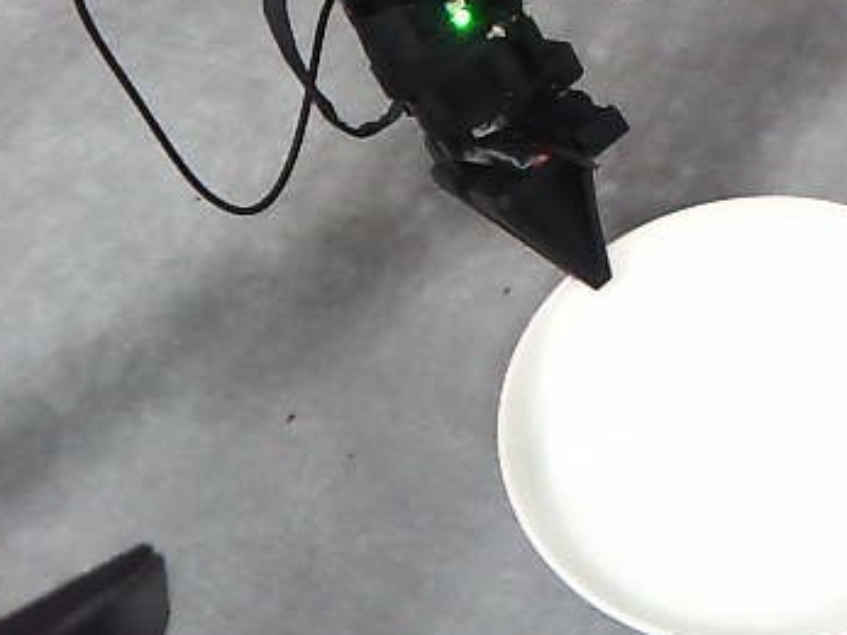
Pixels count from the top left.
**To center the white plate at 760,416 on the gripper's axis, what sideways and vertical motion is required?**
79 millimetres to the right and 136 millimetres down

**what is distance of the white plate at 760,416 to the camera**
463 millimetres

